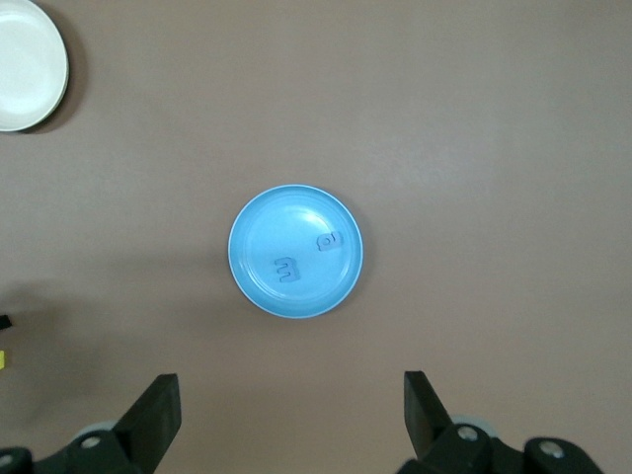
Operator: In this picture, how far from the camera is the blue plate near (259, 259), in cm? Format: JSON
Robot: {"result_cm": 57.9}
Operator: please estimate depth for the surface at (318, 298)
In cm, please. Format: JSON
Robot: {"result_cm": 57.3}
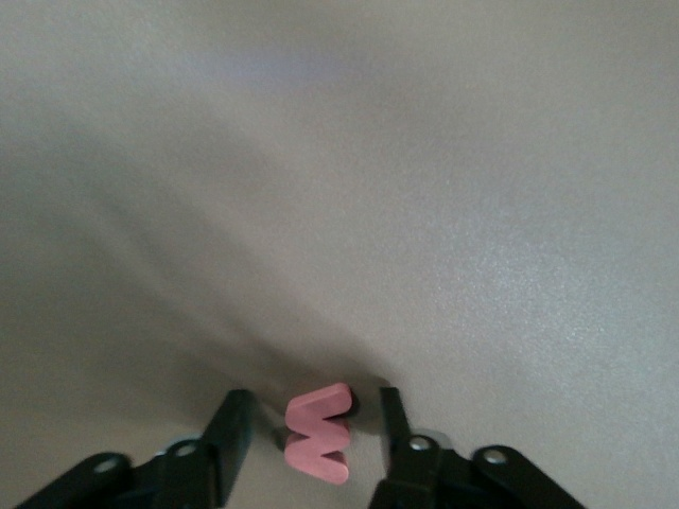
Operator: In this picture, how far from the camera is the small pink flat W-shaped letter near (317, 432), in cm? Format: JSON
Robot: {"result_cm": 15.2}
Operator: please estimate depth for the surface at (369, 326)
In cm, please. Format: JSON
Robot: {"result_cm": 15.6}
